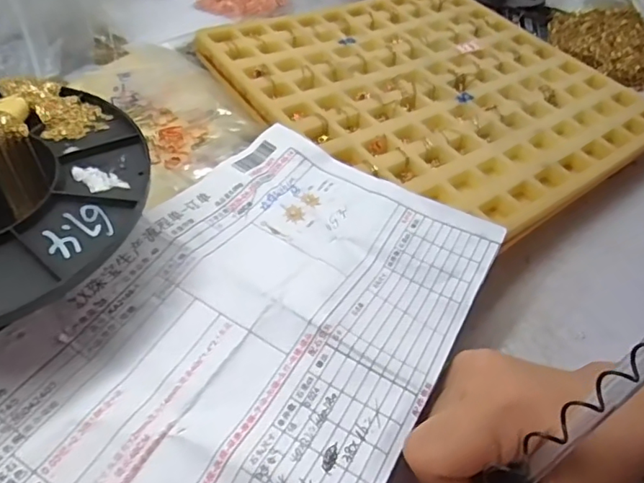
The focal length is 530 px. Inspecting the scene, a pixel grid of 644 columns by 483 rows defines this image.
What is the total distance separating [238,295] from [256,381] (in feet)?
0.123

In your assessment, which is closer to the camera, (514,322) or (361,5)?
(514,322)

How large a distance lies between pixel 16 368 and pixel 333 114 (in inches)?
8.46

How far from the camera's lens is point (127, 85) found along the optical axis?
0.366 meters

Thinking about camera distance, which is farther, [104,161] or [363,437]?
[104,161]

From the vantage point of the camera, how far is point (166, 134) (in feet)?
1.124

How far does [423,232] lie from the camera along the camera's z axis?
0.270 meters

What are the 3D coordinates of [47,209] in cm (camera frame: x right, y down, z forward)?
(-10.0, -1.2, 20.2)

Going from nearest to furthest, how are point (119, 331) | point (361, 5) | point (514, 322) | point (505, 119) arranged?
point (119, 331) → point (514, 322) → point (505, 119) → point (361, 5)

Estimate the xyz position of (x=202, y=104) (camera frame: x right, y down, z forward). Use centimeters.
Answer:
(-8.1, -9.4, 36.0)

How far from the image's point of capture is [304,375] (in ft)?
0.700

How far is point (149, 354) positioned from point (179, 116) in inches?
7.46

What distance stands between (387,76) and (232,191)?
16.7 centimetres

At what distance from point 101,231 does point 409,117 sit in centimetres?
21.6

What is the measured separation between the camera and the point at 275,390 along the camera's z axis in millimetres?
210

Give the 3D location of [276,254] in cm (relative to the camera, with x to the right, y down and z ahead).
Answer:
(-2.1, 0.5, 25.1)

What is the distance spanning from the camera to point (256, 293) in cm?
23.1

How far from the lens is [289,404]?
0.207 m

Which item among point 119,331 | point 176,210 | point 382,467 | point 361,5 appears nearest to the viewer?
point 382,467

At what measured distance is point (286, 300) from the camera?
230 mm

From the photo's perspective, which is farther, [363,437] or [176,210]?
[176,210]

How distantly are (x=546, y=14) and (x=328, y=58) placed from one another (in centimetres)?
26.6

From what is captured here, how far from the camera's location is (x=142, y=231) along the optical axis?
0.245 meters
